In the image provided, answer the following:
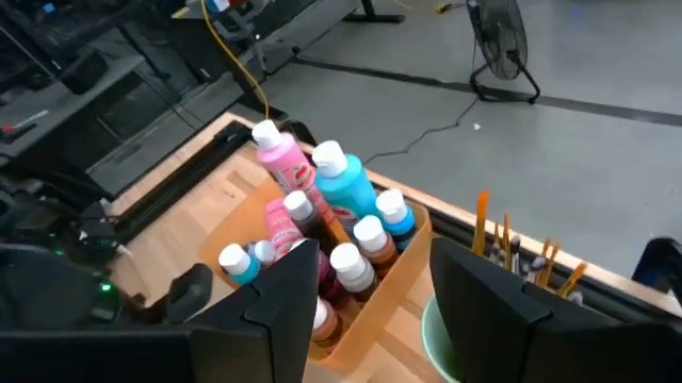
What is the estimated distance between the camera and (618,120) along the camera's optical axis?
56.16 inches

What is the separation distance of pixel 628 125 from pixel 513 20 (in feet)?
2.104

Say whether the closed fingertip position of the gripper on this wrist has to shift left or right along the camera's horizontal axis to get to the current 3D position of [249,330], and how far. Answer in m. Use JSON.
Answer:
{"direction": "left", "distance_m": 0.026}

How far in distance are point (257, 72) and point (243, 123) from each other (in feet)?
8.287

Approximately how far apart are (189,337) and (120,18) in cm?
383.9

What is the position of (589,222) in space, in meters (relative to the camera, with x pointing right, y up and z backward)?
(0.844, -0.113, -1.193)

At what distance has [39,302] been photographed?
215mm

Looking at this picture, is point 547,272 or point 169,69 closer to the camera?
point 547,272

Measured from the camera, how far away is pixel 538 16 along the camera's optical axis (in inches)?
85.05

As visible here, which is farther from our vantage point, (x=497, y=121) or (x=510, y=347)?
(x=497, y=121)

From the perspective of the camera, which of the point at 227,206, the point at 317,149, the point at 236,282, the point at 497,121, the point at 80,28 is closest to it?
the point at 317,149

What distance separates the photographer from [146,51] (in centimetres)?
322.4

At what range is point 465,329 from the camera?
0.271ft

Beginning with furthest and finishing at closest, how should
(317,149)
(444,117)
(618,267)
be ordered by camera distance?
(444,117) > (618,267) > (317,149)

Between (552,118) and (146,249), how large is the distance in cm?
166.5

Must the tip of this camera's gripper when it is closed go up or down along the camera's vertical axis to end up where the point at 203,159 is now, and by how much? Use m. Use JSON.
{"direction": "up", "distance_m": 0.084}

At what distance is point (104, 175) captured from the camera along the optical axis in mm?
2864

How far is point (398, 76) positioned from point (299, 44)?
4.570 ft

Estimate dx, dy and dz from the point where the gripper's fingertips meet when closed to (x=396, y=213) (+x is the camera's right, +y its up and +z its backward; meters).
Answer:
(0.037, -0.003, -0.223)

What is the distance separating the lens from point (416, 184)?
5.221 feet

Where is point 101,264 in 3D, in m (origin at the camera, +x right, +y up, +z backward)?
(-0.434, -0.130, -0.603)

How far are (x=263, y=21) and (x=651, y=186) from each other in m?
3.326

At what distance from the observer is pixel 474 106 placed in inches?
71.01

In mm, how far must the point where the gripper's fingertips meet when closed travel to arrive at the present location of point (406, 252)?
237

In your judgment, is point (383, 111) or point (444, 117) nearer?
point (444, 117)

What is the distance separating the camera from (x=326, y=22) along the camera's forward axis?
337.3 cm

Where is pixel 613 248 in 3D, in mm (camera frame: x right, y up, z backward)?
(864, -188, -1112)
